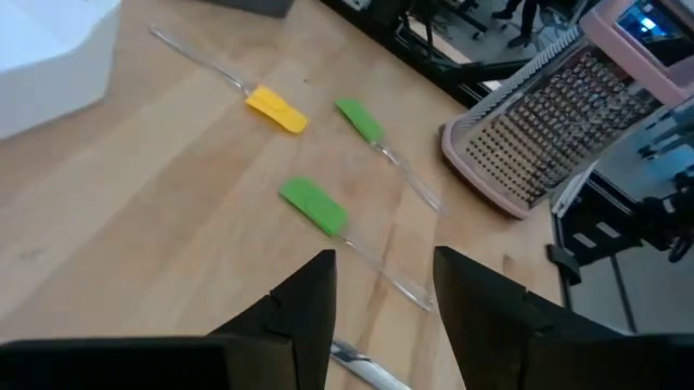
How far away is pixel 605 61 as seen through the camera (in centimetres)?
32.4

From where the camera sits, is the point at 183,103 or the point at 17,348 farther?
the point at 183,103

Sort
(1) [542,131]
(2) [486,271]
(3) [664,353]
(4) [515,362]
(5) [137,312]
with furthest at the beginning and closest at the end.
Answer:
(1) [542,131] > (5) [137,312] > (2) [486,271] > (4) [515,362] > (3) [664,353]

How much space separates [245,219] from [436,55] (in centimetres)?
46.0

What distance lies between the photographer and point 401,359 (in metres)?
0.268

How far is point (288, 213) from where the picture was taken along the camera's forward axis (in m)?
0.291

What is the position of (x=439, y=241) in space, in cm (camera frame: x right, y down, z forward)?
(9.3, 4.4, 36.4)

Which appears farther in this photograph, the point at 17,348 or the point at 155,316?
the point at 155,316

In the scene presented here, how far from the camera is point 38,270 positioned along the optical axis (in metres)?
0.191

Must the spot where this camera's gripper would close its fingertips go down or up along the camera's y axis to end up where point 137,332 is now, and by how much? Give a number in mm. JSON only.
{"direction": "down", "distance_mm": 57}

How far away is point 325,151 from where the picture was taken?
35.4cm

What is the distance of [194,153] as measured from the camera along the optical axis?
0.913 ft

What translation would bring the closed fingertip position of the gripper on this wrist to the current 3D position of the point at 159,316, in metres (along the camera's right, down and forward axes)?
(-0.123, 0.051, 0.097)

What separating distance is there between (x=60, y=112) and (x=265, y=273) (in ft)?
0.581

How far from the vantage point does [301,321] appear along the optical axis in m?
0.063

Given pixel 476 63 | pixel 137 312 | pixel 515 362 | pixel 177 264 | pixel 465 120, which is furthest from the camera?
pixel 476 63

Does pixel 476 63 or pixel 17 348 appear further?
pixel 476 63

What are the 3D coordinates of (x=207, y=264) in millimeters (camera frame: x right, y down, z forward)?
(-96, 45, 237)

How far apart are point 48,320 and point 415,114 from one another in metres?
0.428

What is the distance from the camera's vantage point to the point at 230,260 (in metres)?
0.245

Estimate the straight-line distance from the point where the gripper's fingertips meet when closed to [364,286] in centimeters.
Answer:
18.6

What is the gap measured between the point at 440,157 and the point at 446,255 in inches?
14.65

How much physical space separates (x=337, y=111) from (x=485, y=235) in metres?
0.223

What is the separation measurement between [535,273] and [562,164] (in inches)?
5.17

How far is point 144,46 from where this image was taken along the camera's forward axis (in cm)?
31.4

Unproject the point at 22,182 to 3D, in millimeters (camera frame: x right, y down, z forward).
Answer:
(-197, -10, 209)

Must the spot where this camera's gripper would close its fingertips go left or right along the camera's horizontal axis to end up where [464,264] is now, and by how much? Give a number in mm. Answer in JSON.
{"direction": "right", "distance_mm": 19}
